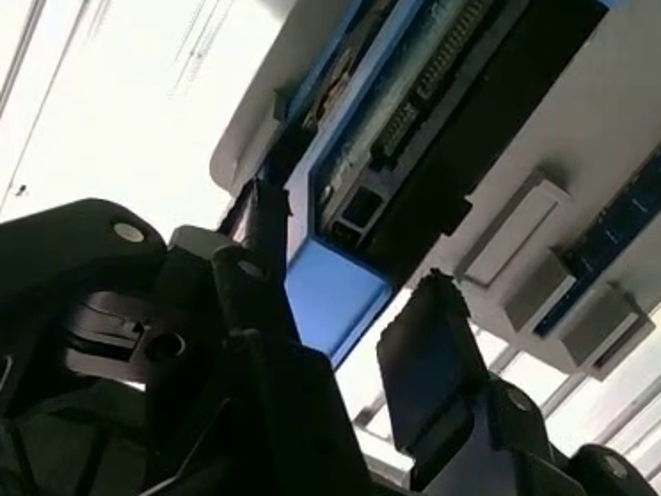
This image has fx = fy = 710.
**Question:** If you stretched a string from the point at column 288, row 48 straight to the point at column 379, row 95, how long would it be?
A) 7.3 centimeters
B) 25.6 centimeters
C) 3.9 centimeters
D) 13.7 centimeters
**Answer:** D

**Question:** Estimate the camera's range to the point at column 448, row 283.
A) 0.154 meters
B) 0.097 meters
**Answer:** A

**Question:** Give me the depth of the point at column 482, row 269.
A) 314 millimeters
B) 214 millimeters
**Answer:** A

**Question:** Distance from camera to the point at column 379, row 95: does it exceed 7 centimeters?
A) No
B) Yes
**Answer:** B

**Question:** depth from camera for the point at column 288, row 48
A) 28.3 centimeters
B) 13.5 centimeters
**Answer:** A

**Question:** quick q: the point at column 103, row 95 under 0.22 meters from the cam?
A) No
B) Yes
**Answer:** A

